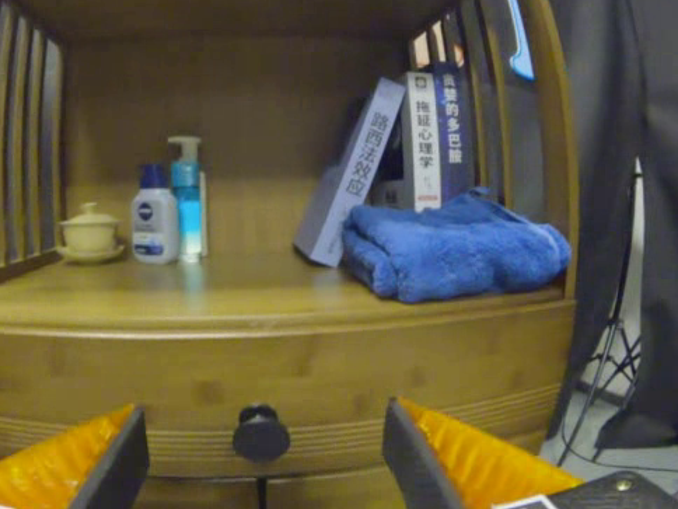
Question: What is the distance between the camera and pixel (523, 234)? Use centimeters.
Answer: Approximately 35 centimeters.

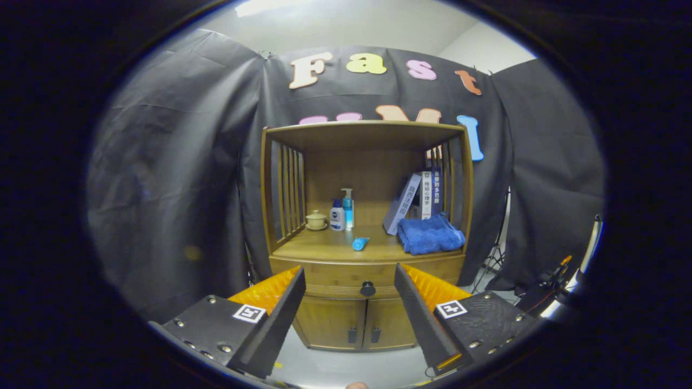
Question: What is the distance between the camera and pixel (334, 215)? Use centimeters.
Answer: Approximately 67 centimeters.

